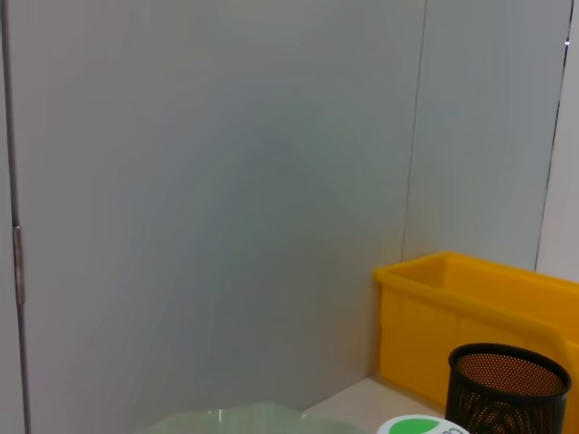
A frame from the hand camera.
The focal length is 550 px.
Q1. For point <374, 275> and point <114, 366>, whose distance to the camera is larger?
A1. Point <374, 275>, I'd say.

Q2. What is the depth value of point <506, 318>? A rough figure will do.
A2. I'd estimate 464mm.

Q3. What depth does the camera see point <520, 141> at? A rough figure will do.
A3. 768mm.

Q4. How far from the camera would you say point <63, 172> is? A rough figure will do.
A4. Its depth is about 322mm.

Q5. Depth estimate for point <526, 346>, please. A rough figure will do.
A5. Close to 458mm.

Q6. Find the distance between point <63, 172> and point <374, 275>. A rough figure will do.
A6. The distance is about 337mm.

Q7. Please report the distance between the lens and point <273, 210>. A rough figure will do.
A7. Maybe 447mm.

